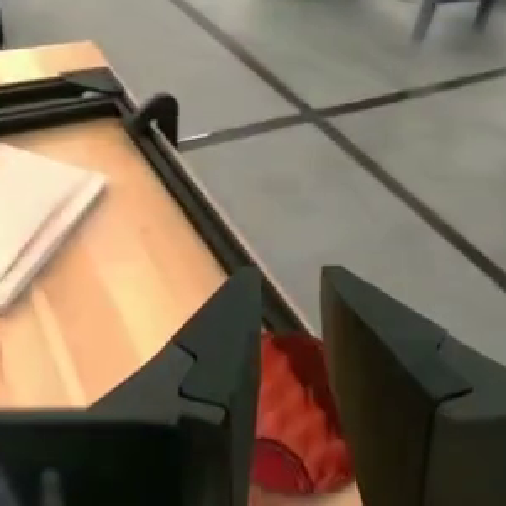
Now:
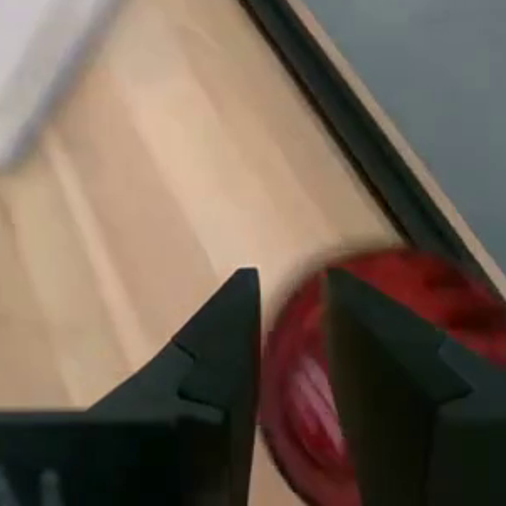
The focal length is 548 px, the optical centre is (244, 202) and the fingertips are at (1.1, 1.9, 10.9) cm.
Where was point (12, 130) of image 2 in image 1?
[10, 286]
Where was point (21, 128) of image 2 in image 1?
[15, 285]
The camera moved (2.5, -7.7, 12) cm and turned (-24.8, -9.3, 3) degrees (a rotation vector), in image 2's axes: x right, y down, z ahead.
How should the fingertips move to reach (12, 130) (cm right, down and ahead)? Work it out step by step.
In image 1: (10, 286)
Lens distortion: small
Corrected for the turn = (10, 286) rotated by (24.8, 9.3, -3) degrees = (104, 55)
Parallax in x = 104 − 12 = 92 px
Pixels from centre = 104 − 244 = -140 px
Depth = (focal length × move right − pixels from centre × move ahead) ÷ parallax = (548 × 2.5 − (-140) × 12) ÷ 92 = (1370 − (-1680)) ÷ 92 = 3050 ÷ 92 = 33.2 cm
Right of the camera = (x − centre x) × depth ÷ focal length = (12 − 244) × 33.2 ÷ 548 = -14.1 cm
Down from the camera = (y − centre y) × depth ÷ focal length = (130 − 202) × 33.2 ÷ 548 = -4.4 cm
From the fingertips = (right, down, depth) − fingertips = (-14.1, -4.4, 33.2) − (1.1, 1.9, 10.9) = (-15.2, -6.3, 22.3) cm
Would closing now pinch that exact spot? no
